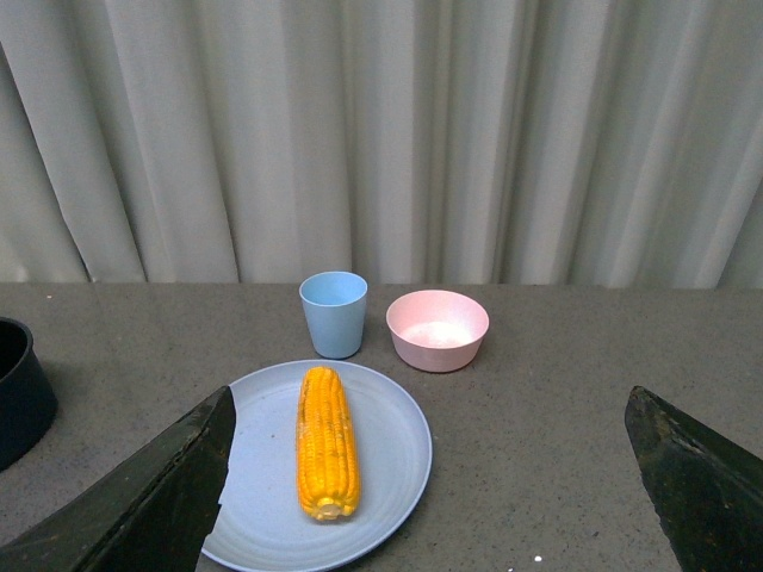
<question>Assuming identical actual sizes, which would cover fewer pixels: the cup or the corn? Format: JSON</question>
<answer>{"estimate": "the cup"}</answer>
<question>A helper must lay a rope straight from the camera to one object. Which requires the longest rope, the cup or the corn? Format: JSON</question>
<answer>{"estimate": "the cup"}</answer>
